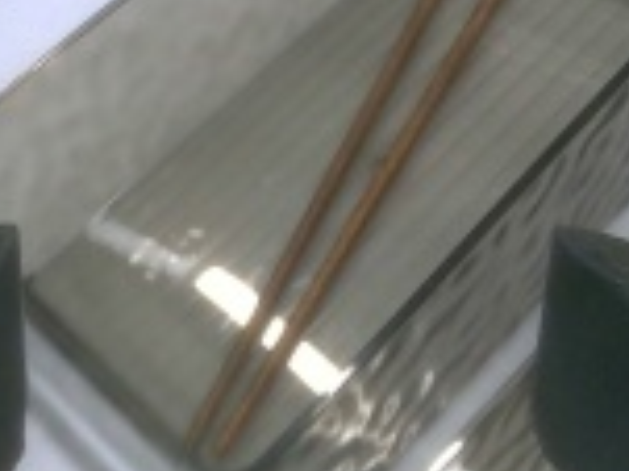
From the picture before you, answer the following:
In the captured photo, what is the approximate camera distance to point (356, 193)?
1.087 feet

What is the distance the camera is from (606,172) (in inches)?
10.94

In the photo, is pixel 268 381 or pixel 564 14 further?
pixel 564 14

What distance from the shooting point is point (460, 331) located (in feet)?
0.83

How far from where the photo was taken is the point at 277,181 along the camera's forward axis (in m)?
0.34

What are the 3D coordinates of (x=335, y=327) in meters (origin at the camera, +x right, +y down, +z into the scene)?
(0.006, 0.030, 0.303)

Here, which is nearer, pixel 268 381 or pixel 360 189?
pixel 268 381

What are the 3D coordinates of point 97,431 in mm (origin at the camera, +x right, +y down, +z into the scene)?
(-72, 65, 295)

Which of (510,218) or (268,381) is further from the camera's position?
(268,381)

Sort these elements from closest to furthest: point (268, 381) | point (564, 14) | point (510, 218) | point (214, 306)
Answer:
1. point (510, 218)
2. point (268, 381)
3. point (214, 306)
4. point (564, 14)

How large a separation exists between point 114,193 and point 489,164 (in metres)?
0.14

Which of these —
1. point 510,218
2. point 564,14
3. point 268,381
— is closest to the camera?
point 510,218

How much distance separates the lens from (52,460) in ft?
0.96

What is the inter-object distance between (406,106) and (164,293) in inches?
4.58

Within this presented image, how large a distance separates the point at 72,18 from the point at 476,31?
18.7cm

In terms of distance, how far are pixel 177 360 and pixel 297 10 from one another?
157 mm

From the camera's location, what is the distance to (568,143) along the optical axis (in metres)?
0.24

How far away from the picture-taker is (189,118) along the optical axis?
35.8 cm

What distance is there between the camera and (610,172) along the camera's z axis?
283 mm

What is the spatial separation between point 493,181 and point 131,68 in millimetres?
134

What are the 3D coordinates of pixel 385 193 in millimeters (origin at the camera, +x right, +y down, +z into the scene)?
(24, -15, 328)

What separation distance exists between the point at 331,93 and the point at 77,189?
10.7 cm

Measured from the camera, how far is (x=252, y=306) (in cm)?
31.2
